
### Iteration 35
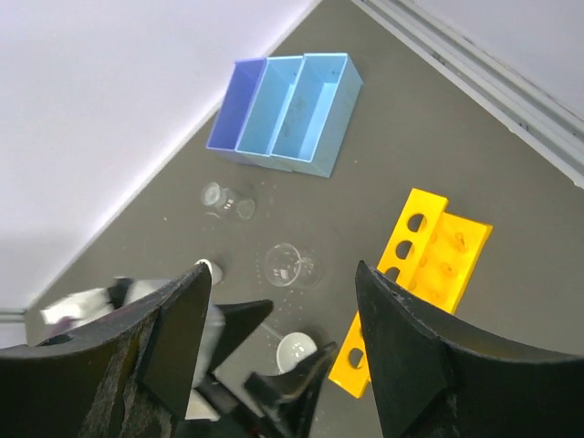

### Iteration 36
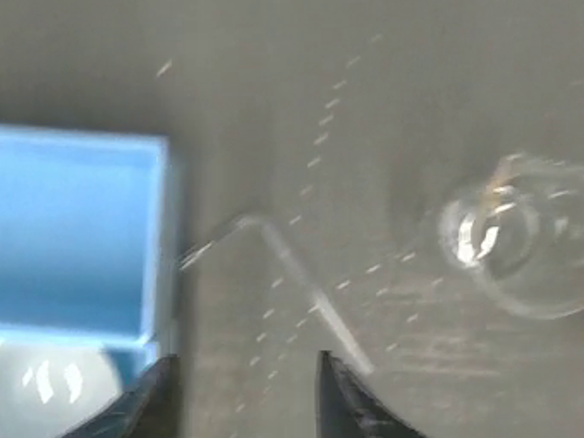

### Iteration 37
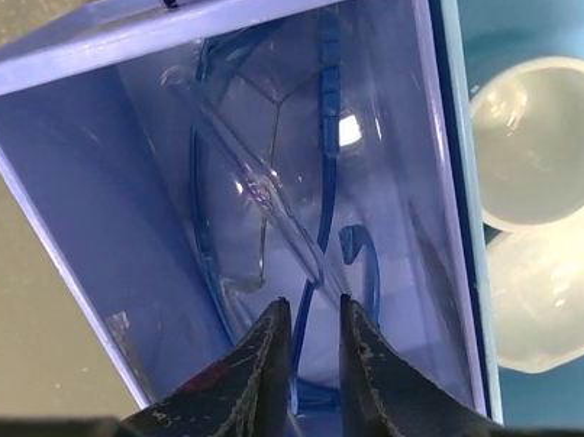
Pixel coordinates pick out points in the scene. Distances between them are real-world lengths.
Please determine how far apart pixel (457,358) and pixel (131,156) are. 3.9 in
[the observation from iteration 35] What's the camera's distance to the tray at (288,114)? 21.4 in
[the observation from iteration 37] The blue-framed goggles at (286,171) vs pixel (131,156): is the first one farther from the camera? yes
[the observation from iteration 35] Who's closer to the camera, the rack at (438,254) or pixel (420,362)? pixel (420,362)
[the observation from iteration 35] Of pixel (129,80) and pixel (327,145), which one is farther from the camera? pixel (129,80)
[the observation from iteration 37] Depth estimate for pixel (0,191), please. 6.9 in
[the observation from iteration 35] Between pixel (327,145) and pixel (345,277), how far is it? 7.6 in
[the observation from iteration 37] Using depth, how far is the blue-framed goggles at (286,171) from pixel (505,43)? 2.9 in
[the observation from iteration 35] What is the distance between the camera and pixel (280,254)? 22.5 in
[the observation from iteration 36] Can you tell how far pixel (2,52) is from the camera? 12.3 in
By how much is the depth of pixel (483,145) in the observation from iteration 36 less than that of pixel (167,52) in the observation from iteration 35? 12.5 in
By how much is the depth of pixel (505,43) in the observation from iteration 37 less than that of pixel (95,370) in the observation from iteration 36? 5.2 in
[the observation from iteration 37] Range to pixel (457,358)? 5.6 in
